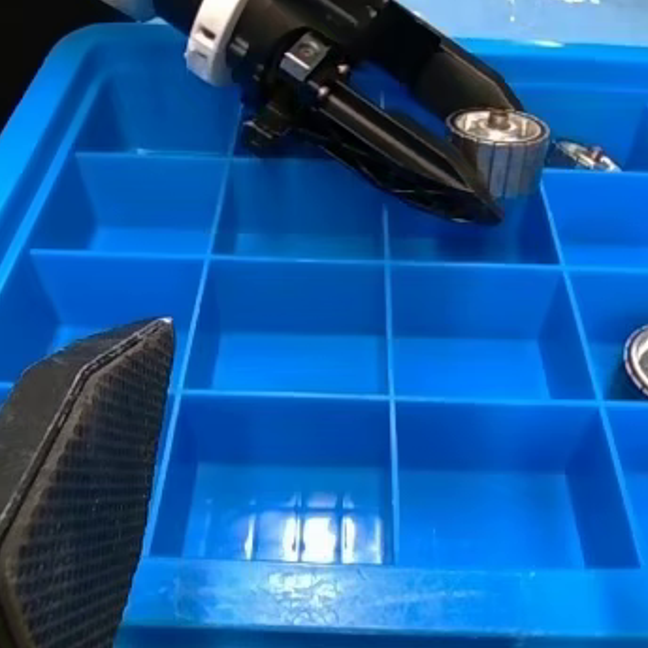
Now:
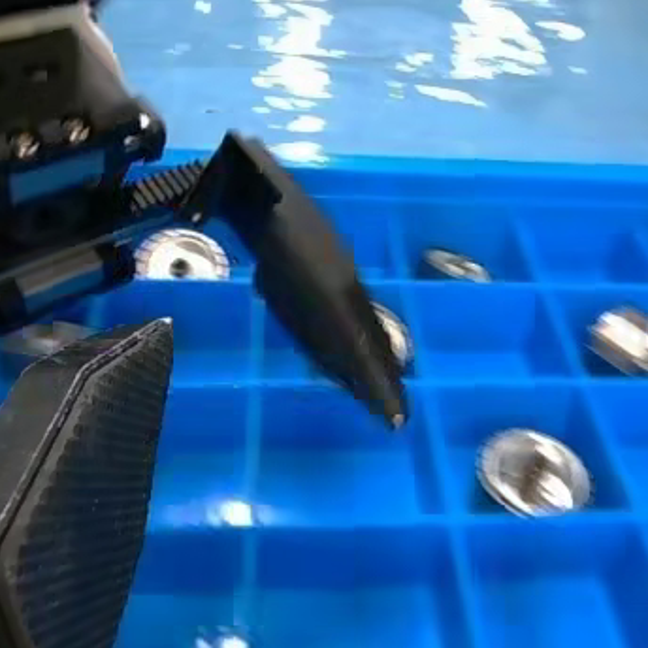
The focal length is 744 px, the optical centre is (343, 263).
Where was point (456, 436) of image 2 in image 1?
[600, 324]
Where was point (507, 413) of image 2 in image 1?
out of view
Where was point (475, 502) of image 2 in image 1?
[621, 390]
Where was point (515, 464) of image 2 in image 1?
out of view
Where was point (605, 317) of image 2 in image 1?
out of view
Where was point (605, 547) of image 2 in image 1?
out of view
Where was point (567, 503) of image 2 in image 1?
out of view
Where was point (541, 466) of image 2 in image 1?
out of view
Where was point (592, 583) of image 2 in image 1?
out of view
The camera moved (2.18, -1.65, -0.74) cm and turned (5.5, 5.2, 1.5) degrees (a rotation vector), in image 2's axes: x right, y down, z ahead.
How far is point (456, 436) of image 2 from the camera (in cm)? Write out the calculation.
Match in image 1: (600, 324)
Lens distortion: small
Corrected for the turn = (600, 324) rotated by (-5.5, -5.2, -1.5) degrees = (531, 388)
Disparity in x = 531 - 456 = 75 px
Pixels from centre = 531 - 343 = 188 px
Depth = (focal length × move right - pixels from centre × move ahead) / disparity = (744 × 2.18 - 188 × (-0.74)) / 75 = (1621.92 - (-139.12)) / 75 = 1761.04 / 75 = 23.5 cm
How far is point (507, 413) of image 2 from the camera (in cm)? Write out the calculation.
Match in image 1: out of view, so can't triangulate
Depth ≈ 24.6 cm
